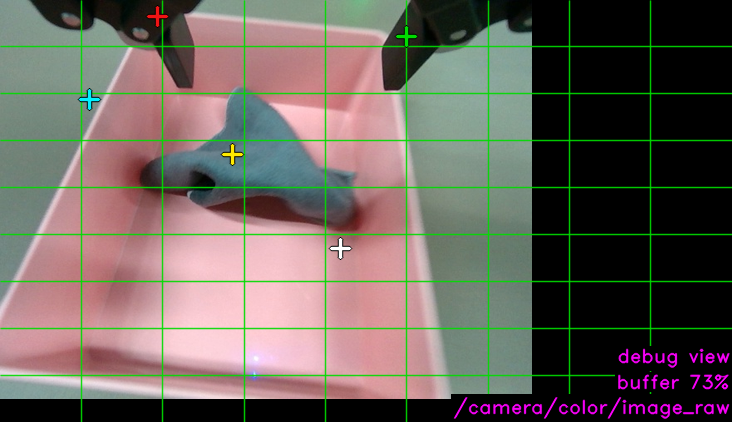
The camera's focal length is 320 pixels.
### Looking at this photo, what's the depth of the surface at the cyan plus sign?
0.392 m.

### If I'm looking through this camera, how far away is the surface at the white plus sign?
0.308 m.

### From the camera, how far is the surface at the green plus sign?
0.125 m.

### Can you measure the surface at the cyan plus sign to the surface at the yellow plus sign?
0.225 m.

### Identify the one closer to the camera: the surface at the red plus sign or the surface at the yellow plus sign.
The surface at the red plus sign.

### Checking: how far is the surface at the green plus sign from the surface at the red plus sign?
0.093 m.

